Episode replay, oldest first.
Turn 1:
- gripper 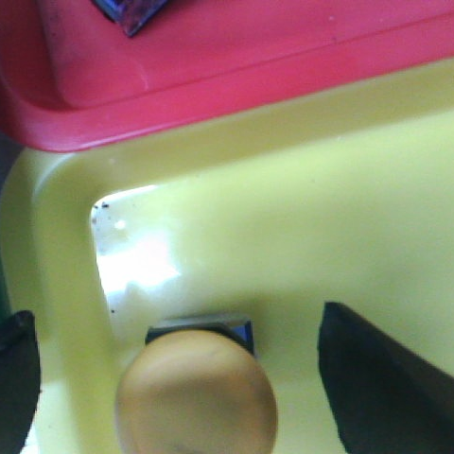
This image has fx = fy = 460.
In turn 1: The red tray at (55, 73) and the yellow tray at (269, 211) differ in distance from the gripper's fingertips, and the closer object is the yellow tray.
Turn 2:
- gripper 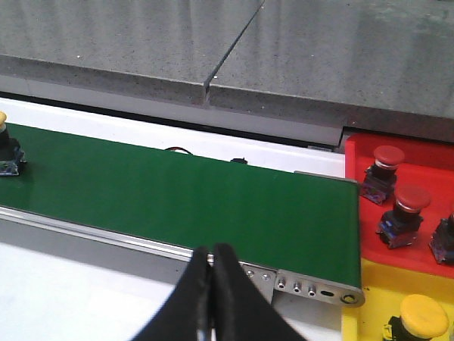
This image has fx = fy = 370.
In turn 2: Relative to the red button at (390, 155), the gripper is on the left.
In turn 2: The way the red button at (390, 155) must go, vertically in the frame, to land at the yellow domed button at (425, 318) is down.
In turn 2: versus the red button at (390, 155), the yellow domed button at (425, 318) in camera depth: closer
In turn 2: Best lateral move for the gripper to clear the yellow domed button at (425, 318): left.
